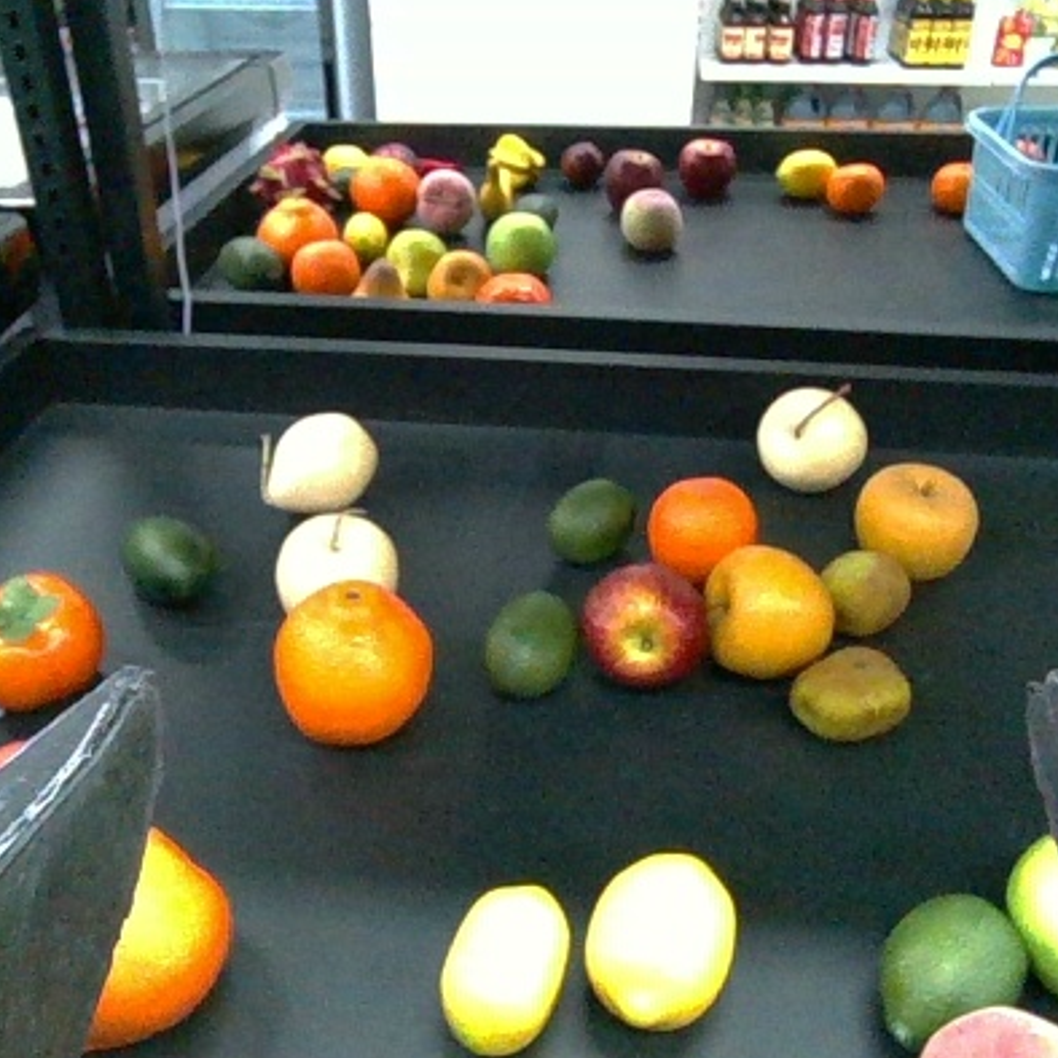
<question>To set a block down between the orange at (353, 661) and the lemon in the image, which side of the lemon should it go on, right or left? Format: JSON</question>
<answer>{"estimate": "left"}</answer>
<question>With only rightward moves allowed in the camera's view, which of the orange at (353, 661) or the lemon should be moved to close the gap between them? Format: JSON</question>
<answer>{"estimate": "the orange"}</answer>
